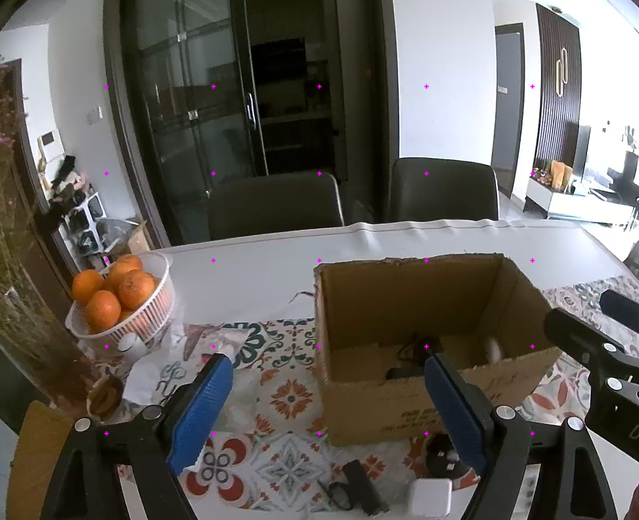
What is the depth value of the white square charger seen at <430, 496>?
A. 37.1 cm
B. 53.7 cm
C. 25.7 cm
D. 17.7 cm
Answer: D.
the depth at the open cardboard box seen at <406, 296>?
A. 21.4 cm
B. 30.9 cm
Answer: B.
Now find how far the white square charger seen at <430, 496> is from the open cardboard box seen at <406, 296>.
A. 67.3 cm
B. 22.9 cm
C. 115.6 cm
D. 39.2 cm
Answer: B.
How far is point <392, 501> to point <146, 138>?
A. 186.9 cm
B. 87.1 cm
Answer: A.
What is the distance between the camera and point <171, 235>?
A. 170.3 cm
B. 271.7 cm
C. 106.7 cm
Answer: A.
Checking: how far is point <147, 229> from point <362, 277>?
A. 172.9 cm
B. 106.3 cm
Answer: A.
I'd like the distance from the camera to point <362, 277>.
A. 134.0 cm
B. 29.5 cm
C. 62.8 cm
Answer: B.
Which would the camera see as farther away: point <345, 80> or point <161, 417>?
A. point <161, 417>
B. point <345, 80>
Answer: B.
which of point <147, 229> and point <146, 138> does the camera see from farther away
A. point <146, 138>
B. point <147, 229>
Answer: B.
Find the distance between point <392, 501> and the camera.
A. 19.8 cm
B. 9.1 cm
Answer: A.
